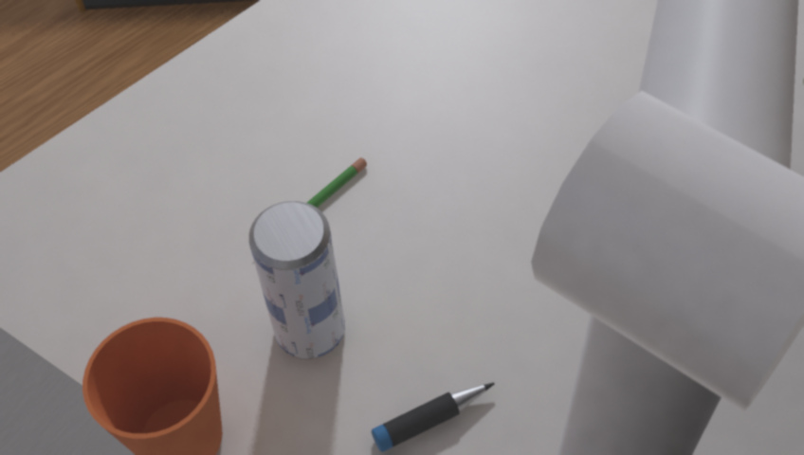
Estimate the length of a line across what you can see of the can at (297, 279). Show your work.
Actual size ≈ 5.0 cm
Edges: (262, 289), (336, 270)
Apparent size = √((336 - 262)² + (289 - 270)²) = 76 px
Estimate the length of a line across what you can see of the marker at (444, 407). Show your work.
Actual size ≈ 9.5 cm
Edges: (375, 441), (494, 383)
Apparent size = √((494 - 375)² + (441 - 383)²) = 132 px
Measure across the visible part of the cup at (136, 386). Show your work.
Actual size ≈ 8.5 cm
Edges: (82, 386), (217, 386)
Apparent size = 217 - 82 = 135 px
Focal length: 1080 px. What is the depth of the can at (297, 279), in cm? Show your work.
Distance = focal length × actual size / apparent size = 1080 × 5.0 / 76 = 71.1 cm
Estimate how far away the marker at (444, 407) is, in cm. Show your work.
Distance = focal length × actual size / apparent size = 1080 × 9.5 / 132 = 77.7 cm
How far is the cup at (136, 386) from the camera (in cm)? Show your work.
Distance = focal length × actual size / apparent size = 1080 × 8.5 / 135 = 68.0 cm
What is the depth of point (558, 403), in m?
0.769
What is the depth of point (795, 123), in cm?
90.0
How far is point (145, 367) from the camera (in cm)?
73.4
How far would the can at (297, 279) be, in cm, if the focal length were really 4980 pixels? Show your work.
Distance = focal length × actual size / apparent size = 4980 × 5.0 / 76 = 327.6 cm
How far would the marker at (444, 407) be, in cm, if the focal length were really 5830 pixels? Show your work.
Distance = focal length × actual size / apparent size = 5830 × 9.5 / 132 = 419.6 cm
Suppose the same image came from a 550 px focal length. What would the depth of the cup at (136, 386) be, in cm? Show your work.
Distance = focal length × actual size / apparent size = 550 × 8.5 / 135 = 34.6 cm
